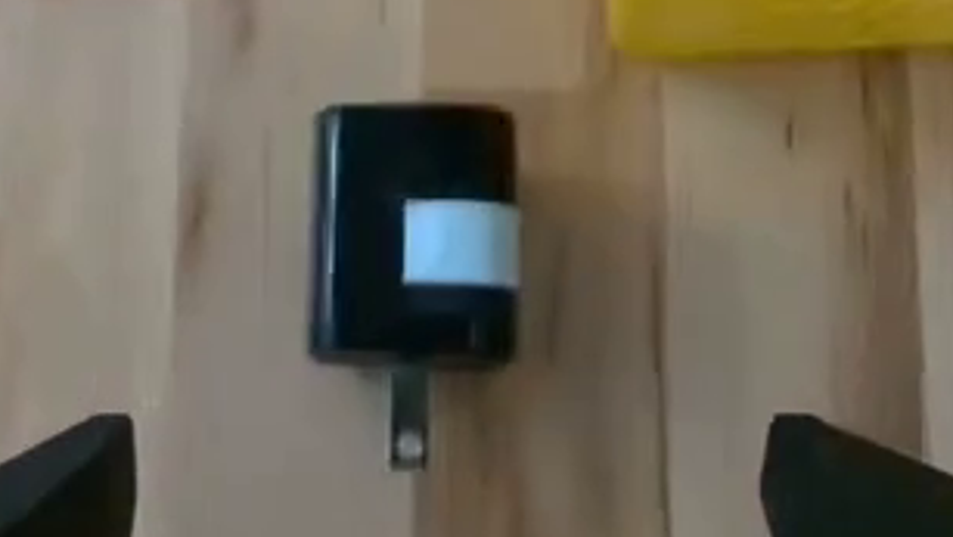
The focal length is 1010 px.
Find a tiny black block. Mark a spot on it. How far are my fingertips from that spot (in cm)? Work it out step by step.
Where the fingertips would meet: at (476, 470), depth: about 11.0 cm
Tiny black block: at (417, 277), depth: about 15.1 cm
Ahead = object depth - fingertip depth = 15.1 - 11.0 = 4.1 cm
Right of the fingertips: about -0.5 cm
Down from the fingertips: about -2.2 cm
Distance = sqrt(ahead^2 + right^2 + down^2) = sqrt(4.1^2 + (-0.5)^2 + (-2.2)^2) = 4.7 cm
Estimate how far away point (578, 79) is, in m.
0.188
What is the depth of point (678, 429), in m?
0.177
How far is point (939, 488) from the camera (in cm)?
8.4
